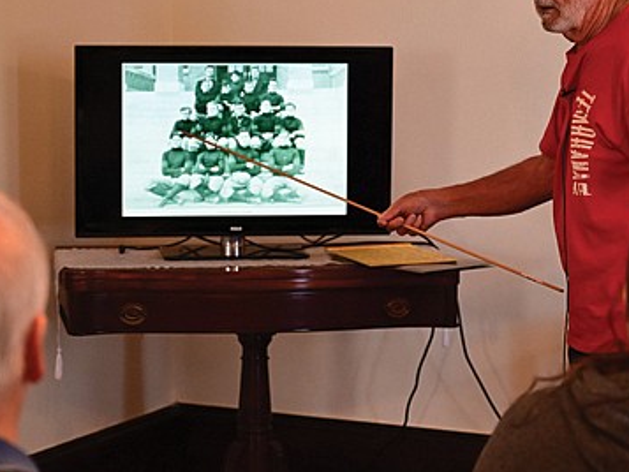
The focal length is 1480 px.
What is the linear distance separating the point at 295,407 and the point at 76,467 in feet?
2.25

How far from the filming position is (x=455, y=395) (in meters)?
4.20

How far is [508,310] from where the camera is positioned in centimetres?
410

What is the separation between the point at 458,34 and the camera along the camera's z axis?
4.10m

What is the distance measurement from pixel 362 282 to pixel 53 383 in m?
1.07

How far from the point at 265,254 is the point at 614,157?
3.95ft

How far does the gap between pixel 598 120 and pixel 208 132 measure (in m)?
1.26

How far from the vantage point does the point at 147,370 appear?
14.7ft

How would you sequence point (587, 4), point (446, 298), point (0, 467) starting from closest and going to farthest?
point (0, 467), point (587, 4), point (446, 298)

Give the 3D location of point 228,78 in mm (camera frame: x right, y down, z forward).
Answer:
(-215, -393, 3687)

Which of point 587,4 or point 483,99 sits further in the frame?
point 483,99

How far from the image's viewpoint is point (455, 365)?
420 cm

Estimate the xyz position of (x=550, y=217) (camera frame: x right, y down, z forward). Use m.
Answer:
(0.65, -0.05, 4.02)

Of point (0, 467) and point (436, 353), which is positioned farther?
point (436, 353)

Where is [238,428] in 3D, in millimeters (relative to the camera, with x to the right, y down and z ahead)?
(-189, 483, 3736)

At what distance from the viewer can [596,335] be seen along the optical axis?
9.12 ft

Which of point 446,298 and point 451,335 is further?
point 451,335

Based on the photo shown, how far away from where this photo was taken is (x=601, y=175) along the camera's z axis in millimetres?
2726

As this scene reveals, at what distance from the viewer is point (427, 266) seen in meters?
3.49

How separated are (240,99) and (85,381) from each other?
40.5 inches

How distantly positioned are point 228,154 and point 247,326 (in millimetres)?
512

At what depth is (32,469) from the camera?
53.4 inches

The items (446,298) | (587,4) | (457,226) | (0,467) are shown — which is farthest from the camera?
(457,226)
